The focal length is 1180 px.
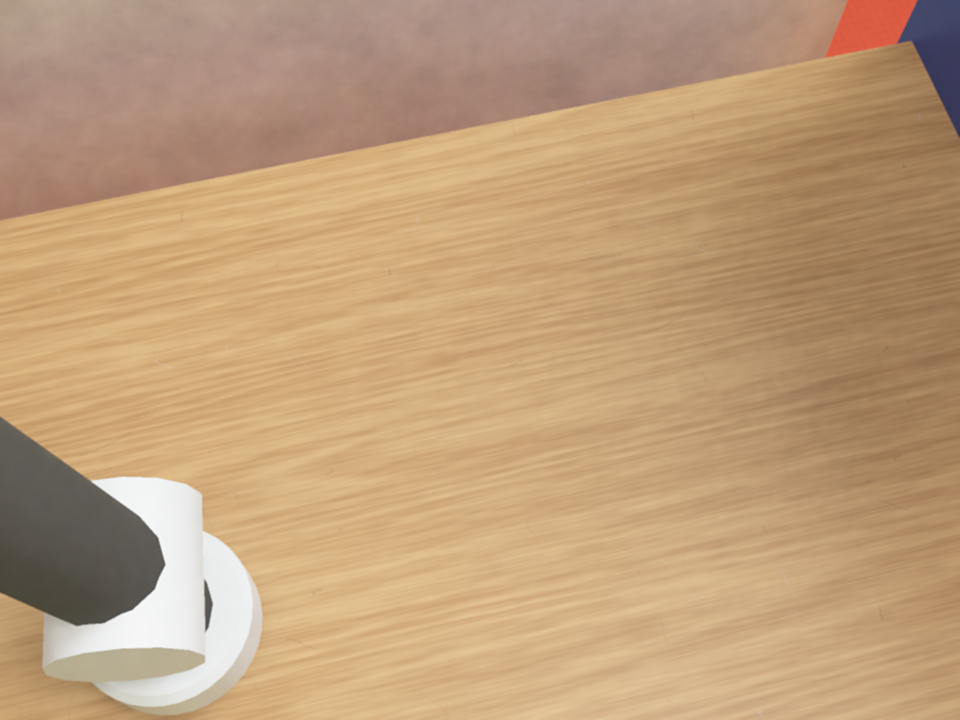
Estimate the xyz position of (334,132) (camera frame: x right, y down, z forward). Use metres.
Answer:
(-0.105, -0.164, 0.849)

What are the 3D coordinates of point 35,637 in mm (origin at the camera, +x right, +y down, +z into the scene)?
(-219, 137, 581)

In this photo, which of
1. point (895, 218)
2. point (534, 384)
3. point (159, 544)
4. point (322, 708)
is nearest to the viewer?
point (159, 544)

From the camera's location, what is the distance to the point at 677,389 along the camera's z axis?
2.084 feet

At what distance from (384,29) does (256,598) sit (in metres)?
0.384

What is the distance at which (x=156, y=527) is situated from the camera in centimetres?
48.4

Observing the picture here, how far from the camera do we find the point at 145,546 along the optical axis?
0.463m

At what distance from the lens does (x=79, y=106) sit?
0.762 meters

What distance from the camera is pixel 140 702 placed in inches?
21.13

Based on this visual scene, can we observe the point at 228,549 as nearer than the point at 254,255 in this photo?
Yes

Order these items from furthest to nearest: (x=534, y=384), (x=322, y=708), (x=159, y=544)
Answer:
(x=534, y=384), (x=322, y=708), (x=159, y=544)

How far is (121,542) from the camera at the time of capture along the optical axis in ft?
1.447

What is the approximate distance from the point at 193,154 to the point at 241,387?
0.866 ft

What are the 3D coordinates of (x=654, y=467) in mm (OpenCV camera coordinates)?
(91, 56, 617)

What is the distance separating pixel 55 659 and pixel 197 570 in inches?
2.57

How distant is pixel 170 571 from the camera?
1.579 feet

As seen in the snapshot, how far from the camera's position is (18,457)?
37.2cm

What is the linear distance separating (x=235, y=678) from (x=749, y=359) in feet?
1.031

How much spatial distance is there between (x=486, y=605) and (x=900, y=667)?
20.3 centimetres

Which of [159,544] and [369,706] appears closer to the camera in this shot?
[159,544]

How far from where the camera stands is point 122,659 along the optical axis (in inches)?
18.73
